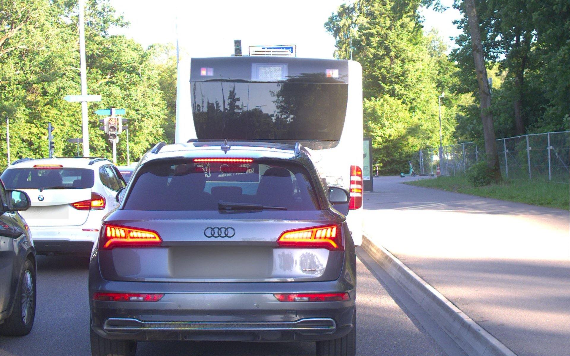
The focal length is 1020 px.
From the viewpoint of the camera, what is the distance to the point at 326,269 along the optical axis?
6588 mm

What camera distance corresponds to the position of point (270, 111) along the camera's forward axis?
524 inches

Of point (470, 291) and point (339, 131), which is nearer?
point (470, 291)

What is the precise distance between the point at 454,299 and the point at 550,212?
13.7 metres

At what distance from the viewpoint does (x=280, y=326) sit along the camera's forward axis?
6.45 metres

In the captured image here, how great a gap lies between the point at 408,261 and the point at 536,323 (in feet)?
17.6

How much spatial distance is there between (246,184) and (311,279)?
75cm

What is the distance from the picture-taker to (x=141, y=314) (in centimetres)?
646

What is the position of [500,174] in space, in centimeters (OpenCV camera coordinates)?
(830, 1, 3887)

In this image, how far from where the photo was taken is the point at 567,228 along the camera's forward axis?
18093 mm

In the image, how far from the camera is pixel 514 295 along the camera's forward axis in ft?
32.5

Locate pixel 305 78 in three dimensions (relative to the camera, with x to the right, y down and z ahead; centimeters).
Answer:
(29, -124, 1325)

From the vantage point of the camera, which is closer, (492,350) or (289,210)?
(289,210)

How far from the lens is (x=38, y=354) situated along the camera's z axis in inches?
313

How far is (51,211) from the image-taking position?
43.2 ft

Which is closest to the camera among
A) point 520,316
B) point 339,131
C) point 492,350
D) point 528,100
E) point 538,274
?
point 492,350

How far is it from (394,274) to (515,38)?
36.1 meters

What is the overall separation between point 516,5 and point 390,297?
117ft

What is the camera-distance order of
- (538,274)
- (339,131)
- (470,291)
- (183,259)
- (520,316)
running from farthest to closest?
1. (339,131)
2. (538,274)
3. (470,291)
4. (520,316)
5. (183,259)

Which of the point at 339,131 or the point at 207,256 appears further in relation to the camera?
the point at 339,131

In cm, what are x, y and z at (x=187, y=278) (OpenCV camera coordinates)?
(-62, 66, 655)

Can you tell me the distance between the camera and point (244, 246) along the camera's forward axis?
6.55 metres

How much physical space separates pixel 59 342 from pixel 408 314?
11.4 feet
